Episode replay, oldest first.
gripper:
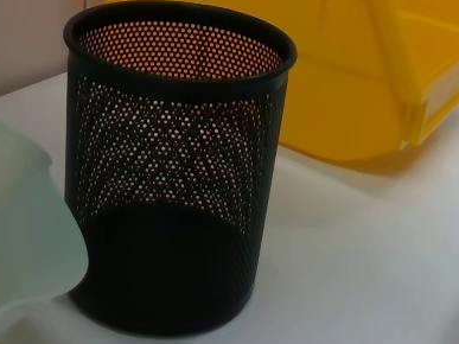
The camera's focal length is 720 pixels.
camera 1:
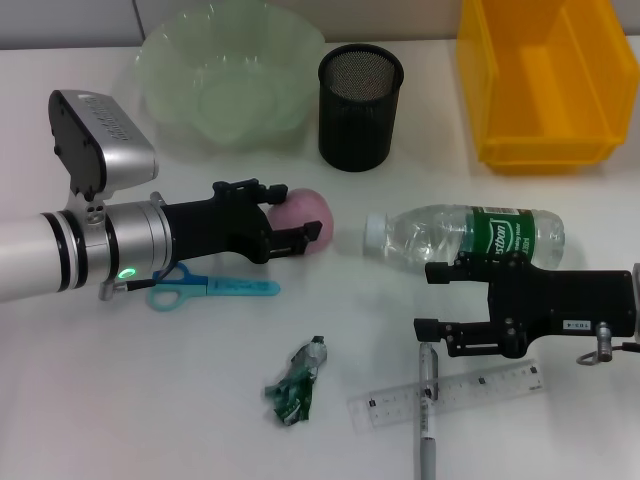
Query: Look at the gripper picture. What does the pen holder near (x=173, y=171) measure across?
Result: About 0.076m across.
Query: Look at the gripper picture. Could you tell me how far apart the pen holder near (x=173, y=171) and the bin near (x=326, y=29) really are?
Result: Somewhere around 0.152m.
